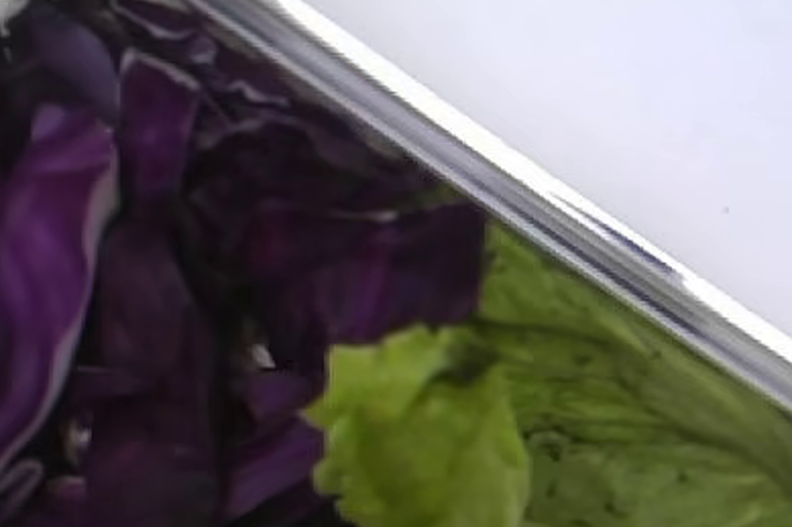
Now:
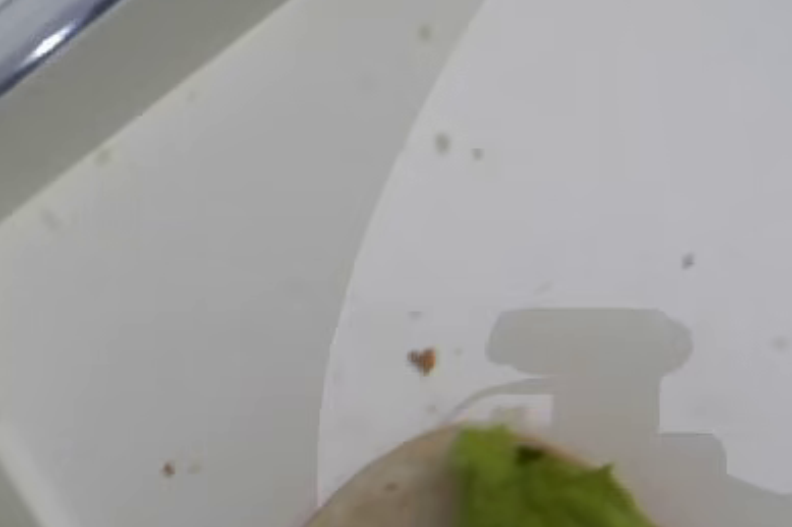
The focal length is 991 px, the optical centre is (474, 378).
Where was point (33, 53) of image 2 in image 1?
out of view
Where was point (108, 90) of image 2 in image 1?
out of view
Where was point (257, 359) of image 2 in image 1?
out of view
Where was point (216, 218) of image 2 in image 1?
out of view
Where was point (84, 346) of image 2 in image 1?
out of view
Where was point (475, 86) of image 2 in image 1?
out of view
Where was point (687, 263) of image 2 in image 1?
out of view
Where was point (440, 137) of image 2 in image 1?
out of view
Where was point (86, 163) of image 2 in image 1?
out of view
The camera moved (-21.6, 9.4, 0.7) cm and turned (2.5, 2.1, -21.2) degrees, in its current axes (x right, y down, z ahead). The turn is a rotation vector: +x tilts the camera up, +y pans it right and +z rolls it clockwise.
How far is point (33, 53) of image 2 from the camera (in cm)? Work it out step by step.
In image 1: out of view, so can't triangulate
Estimated depth ≈ 20.1 cm
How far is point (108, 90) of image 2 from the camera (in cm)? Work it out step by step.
In image 1: out of view, so can't triangulate
Estimated depth ≈ 20.5 cm
